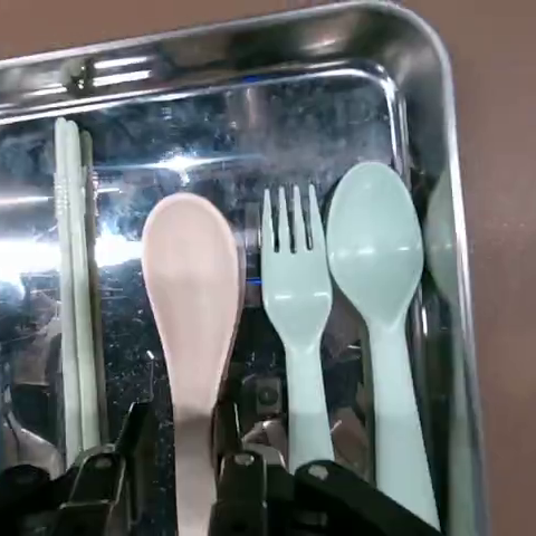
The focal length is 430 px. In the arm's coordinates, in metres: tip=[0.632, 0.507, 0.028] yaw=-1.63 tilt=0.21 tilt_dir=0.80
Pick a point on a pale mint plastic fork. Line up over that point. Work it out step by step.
Pale mint plastic fork: at (295, 296)
Spot straight below the gripper: (186, 421)
Error right in the picture ≈ 0.039 m
Error up in the picture ≈ 0.044 m
Picture right, in the arm's axes = (cos(yaw), sin(yaw)) = (cos(-1.63), sin(-1.63)) = (-0.059, -0.998)
Picture up, in the arm's axes = (-sin(yaw), cos(yaw)) = (0.998, -0.059)
Move = error right · picture right + error up · picture up = 0.039 · (-0.059, -0.998) + 0.044 · (0.998, -0.059) = (0.042, -0.042) m
Target = tip + move = (0.632, 0.507) + (0.042, -0.042) = (0.674, 0.465) m
Distance to move = √(0.042² + (-0.042)²) = 0.059 m
Lined up before moving (within 0.02 m)? 0.059 ≥ 0.02, so no
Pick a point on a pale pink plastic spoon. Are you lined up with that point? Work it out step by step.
Pale pink plastic spoon: at (192, 296)
Spot straight below the gripper: (186, 421)
Error right in the picture ≈ 0.004 m
Error up in the picture ≈ 0.045 m
Picture right, in the arm's axes = (cos(yaw), sin(yaw)) = (cos(-1.63), sin(-1.63)) = (-0.059, -0.998)
Picture up, in the arm's axes = (-sin(yaw), cos(yaw)) = (0.998, -0.059)
Move = error right · picture right + error up · picture up = 0.004 · (-0.059, -0.998) + 0.045 · (0.998, -0.059) = (0.045, -0.007) m
Target = tip + move = (0.632, 0.507) + (0.045, -0.007) = (0.677, 0.500) m
Distance to move = √(0.045² + (-0.007)²) = 0.046 m
Lined up (within 0.02 m)? 0.046 ≥ 0.02, so no
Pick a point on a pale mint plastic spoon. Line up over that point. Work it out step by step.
Pale mint plastic spoon: at (377, 279)
Spot straight below the gripper: (186, 421)
Error right in the picture ≈ 0.068 m
Error up in the picture ≈ 0.050 m
Picture right, in the arm's axes = (cos(yaw), sin(yaw)) = (cos(-1.63), sin(-1.63)) = (-0.059, -0.998)
Picture up, in the arm's axes = (-sin(yaw), cos(yaw)) = (0.998, -0.059)
Move = error right · picture right + error up · picture up = 0.068 · (-0.059, -0.998) + 0.050 · (0.998, -0.059) = (0.046, -0.071) m
Target = tip + move = (0.632, 0.507) + (0.046, -0.071) = (0.678, 0.436) m
Distance to move = √(0.046² + (-0.071)²) = 0.085 m
Lined up before moving (within 0.02 m)? 0.085 ≥ 0.02, so no
